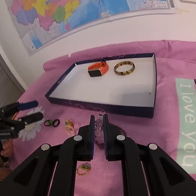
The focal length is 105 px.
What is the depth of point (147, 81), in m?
0.225
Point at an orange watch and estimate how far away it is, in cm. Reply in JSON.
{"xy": [98, 69], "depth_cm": 29.6}
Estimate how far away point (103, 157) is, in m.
0.142
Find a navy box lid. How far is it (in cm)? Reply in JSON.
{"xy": [114, 109], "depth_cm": 18.3}
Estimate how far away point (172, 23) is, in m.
0.212
